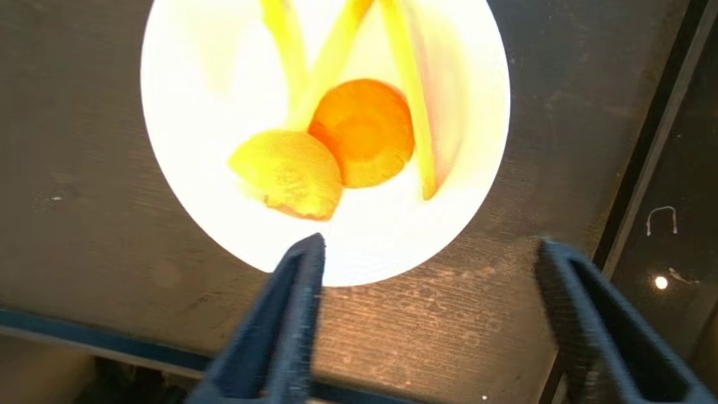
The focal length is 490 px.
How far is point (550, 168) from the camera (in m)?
0.20
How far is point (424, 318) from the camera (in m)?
0.23
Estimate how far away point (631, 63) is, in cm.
18.7
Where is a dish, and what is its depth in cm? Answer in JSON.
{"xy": [212, 109], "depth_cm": 18.6}
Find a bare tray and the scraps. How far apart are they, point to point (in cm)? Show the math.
Bare tray: pixel (25, 147), depth ~ 22.6 cm
Scraps: pixel (363, 132), depth ~ 19.5 cm
Difference across the image ~ 16.1 cm
Depth difference = 22.6 - 19.5 = 3.1 cm
Distance = sqrt(difference across the image**2 + depth difference**2) = sqrt(16.1**2 + 3.1**2) = 16.4 cm
